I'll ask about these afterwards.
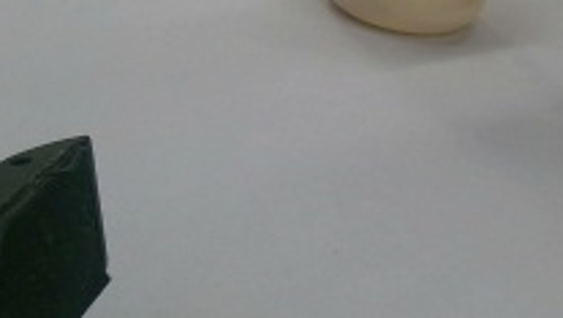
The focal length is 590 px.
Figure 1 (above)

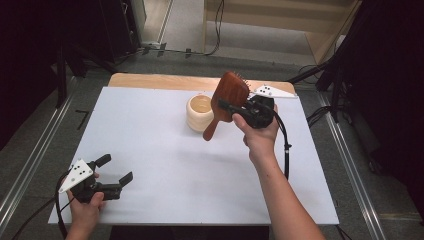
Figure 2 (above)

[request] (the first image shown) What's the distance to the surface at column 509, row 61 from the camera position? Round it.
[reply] 34 cm
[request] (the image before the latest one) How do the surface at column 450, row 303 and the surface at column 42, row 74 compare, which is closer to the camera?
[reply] The surface at column 450, row 303
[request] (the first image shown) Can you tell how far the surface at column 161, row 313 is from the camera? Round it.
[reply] 17 cm
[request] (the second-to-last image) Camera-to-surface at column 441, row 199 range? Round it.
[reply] 23 cm
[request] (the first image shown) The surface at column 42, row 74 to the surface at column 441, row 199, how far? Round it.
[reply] 19 cm
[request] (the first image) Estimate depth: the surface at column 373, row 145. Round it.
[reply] 25 cm
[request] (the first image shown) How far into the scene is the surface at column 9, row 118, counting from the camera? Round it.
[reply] 25 cm
